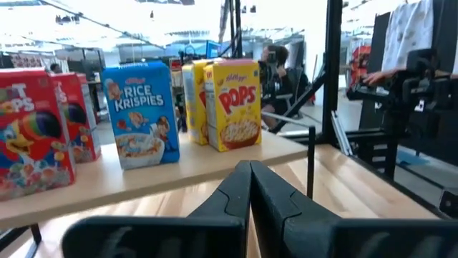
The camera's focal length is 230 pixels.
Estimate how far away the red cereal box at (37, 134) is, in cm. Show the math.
Physical size ≈ 12.4 cm
Endpoints: (37, 69), (37, 191)
Apparent size = 191 − 69 = 122 px
Depth = focal length × physical size / apparent size = 230 × 12.4 / 122 = 23.4 cm
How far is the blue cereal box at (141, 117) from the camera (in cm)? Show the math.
Physical size ≈ 12.2 cm
Endpoints: (134, 64), (149, 165)
Apparent size = √((149 − 134)² + (165 − 64)²) = 102 px
Depth = focal length × physical size / apparent size = 230 × 12.2 / 102 = 27.5 cm
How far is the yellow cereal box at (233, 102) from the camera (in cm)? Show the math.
Physical size ≈ 12.4 cm
Endpoints: (230, 60), (237, 148)
Apparent size = √((237 − 230)² + (148 − 60)²) = 88 px
Depth = focal length × physical size / apparent size = 230 × 12.4 / 88 = 32.4 cm
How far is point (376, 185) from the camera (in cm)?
49.9
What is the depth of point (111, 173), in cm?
27.8
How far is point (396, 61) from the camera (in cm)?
239.3
